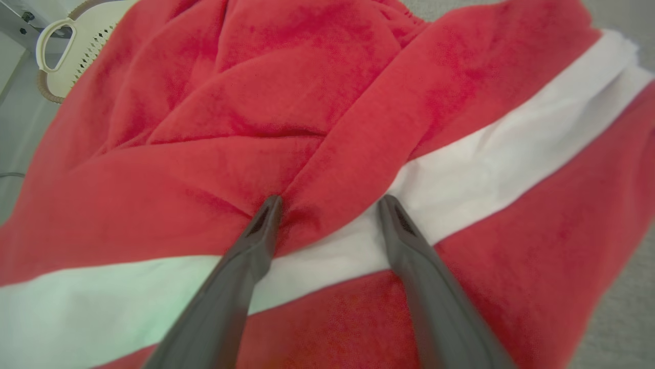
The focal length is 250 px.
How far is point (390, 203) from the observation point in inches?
3.85

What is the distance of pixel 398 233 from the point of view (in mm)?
82

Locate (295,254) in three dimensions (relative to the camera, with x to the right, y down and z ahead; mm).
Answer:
(-13, 33, 107)

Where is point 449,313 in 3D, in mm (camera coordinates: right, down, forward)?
(30, 33, 58)

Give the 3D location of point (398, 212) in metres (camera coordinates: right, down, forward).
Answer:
(0.026, 0.013, 0.091)

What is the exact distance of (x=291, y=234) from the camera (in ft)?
0.35

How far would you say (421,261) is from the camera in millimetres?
72

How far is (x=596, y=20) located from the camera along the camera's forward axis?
114 mm

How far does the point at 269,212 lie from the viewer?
9.6 centimetres

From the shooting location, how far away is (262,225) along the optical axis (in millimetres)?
91

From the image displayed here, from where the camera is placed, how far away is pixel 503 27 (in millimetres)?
107

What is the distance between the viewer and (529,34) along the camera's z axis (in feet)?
0.35
